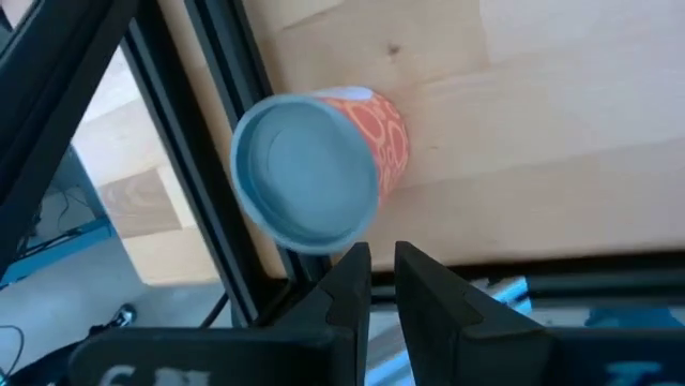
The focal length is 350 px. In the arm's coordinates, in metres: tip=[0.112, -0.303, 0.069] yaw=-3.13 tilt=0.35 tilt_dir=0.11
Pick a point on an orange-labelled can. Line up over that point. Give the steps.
Orange-labelled can: pixel (310, 166)
Going straight down, the gripper lands at: (420, 173)
Error right in the picture ~ -0.040 m
Error up in the picture ~ 0.015 m
Picture right, in the arm's axes = (cos(yaw), sin(yaw)) = (cos(-3.13), sin(-3.13)) = (-1.000, -0.012)
Picture up, in the arm's axes = (-sin(yaw), cos(yaw)) = (0.012, -1.000)
Move = error right * picture right + error up * picture up = -0.040 * (-1.000, -0.012) + 0.015 * (0.012, -1.000) = (0.040, -0.015) m
Goal = tip + move = (0.112, -0.303) + (0.040, -0.015) = (0.152, -0.318) m
Distance to move = sqrt(0.040**2 + (-0.015)**2) = 0.043 m
Lined up before moving (within 0.02 m)? 0.043 >= 0.02, so no
